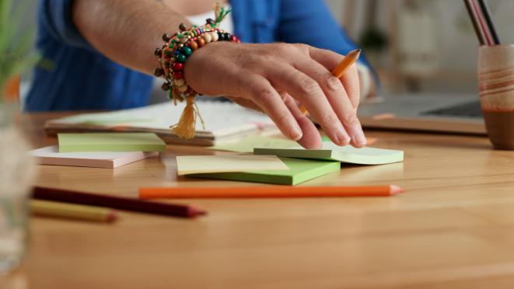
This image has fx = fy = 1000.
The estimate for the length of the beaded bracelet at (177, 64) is four inches.
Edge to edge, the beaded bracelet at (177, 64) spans three inches.
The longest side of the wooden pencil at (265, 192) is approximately seven inches.
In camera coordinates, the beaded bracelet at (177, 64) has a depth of thirty-two inches.
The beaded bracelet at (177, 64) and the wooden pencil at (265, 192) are eight inches apart.
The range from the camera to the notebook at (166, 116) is thirty-eight inches.
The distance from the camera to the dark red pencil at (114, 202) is twenty-four inches.
